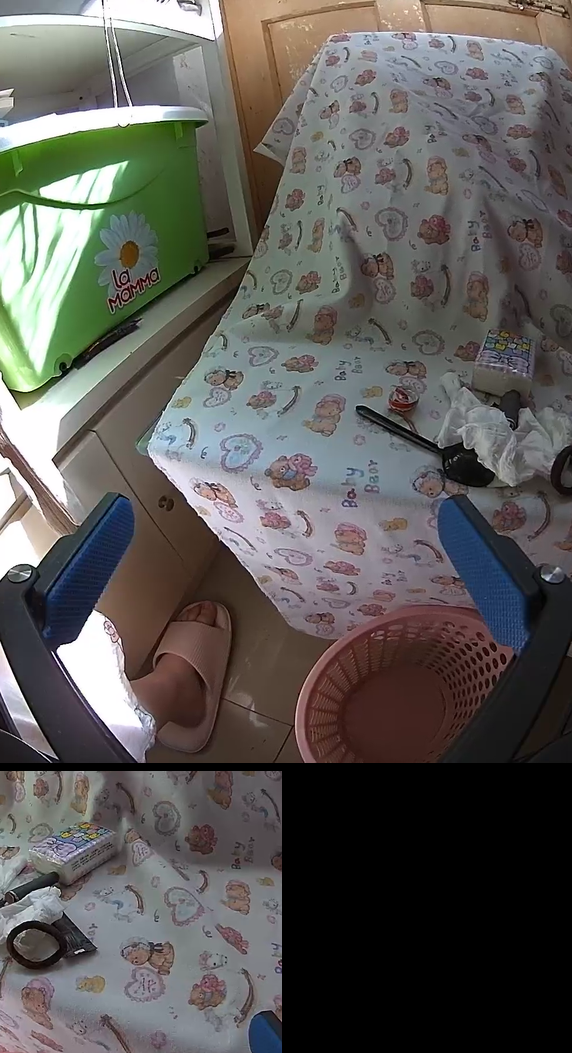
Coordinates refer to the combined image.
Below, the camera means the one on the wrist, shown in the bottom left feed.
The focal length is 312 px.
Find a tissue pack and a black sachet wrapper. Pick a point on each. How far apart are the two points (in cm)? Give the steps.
Tissue pack: at (72, 858), depth ~ 26.4 cm
Black sachet wrapper: at (78, 942), depth ~ 22.1 cm
Difference in the image plane ~ 7.0 cm
Depth difference = 26.4 - 22.1 = 4.3 cm
Distance = sqrt(difference in the image plane**2 + depth difference**2) = sqrt(7.0**2 + 4.3**2) = 8.2 cm
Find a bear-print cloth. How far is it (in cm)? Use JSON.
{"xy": [221, 886], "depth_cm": 27.7}
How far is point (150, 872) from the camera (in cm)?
25.8
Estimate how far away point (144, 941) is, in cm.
22.8
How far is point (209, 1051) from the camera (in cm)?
16.2
